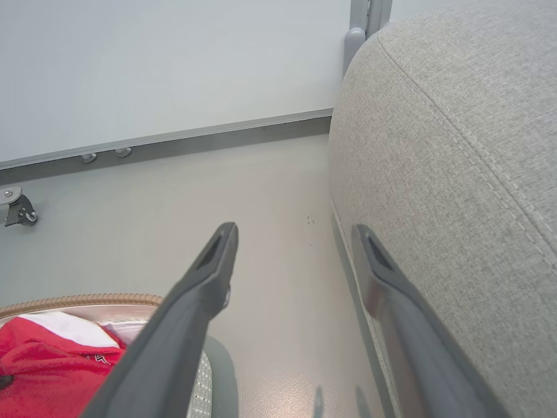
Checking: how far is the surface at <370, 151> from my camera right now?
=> Roughly 0.247 m.
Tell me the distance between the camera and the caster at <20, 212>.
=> The depth is 0.587 m.
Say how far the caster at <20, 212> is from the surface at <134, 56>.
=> About 0.405 m.
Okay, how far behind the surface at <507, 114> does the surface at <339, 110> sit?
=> 0.171 m farther.
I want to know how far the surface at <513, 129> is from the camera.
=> It's roughly 0.155 m from the lens.
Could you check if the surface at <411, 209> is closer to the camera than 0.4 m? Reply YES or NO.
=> YES
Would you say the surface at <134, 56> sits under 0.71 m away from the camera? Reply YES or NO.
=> YES
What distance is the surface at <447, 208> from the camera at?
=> Its depth is about 0.167 m.
